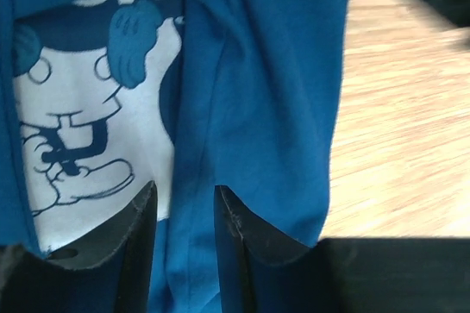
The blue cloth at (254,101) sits 5.0 cm from the gripper's fingertips.
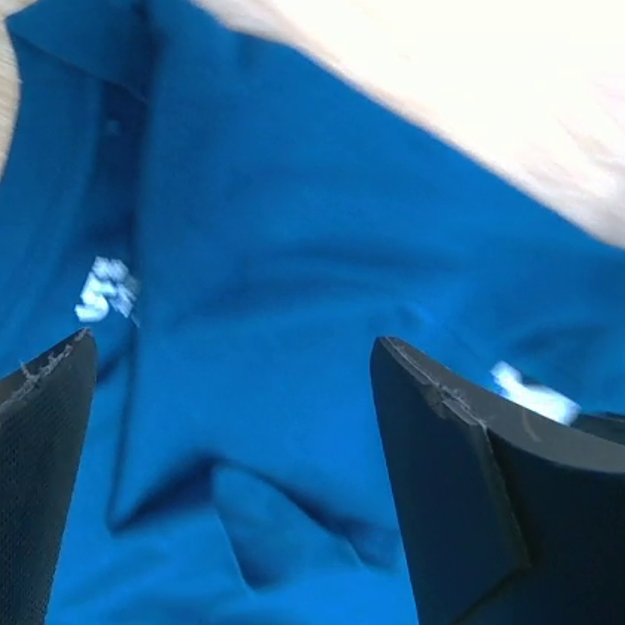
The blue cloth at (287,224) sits 8.5 cm from the gripper's fingertips.
